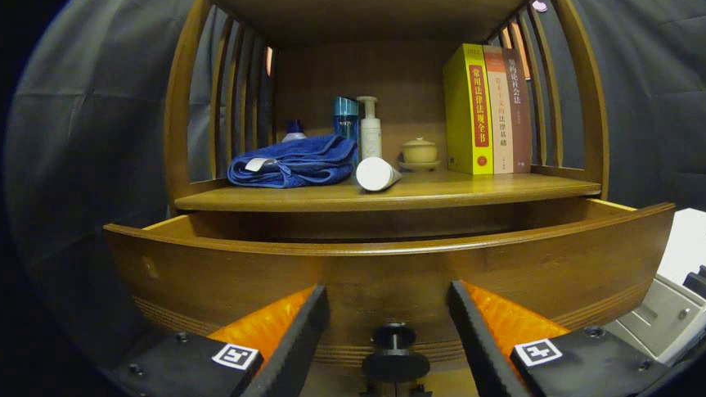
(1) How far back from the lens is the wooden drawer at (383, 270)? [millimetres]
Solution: 153
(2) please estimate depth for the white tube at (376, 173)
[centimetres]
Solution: 29.5
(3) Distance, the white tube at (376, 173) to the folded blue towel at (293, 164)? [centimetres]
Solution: 13.5
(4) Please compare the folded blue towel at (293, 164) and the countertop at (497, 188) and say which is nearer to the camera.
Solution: countertop
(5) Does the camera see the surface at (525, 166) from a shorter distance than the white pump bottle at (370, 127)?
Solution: Yes
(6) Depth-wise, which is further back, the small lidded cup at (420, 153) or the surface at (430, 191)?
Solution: small lidded cup at (420, 153)
